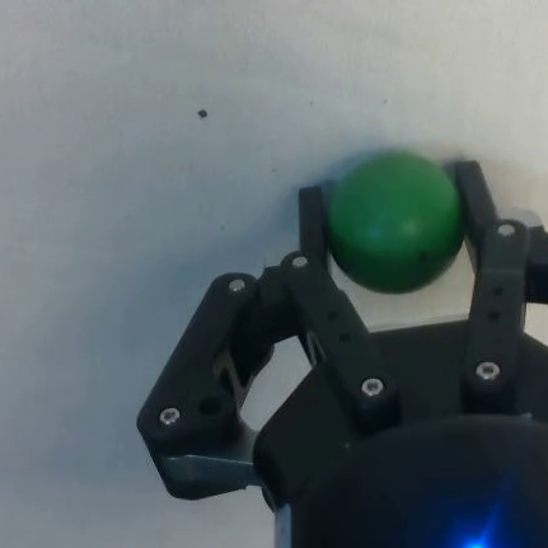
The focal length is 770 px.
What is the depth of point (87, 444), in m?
0.344
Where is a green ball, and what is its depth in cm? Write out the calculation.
Location: (397, 221)
Opposite edges: (329, 228), (461, 216)
Apparent size = sqrt((461 - 329)^2 + (228 - 216)^2) = 133 px
Actual size: about 4.0 cm
Depth = focal length * actual size / apparent size = 770 * 4.0 / 133 = 23.2 cm
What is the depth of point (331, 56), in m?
0.232
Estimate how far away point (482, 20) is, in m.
0.224
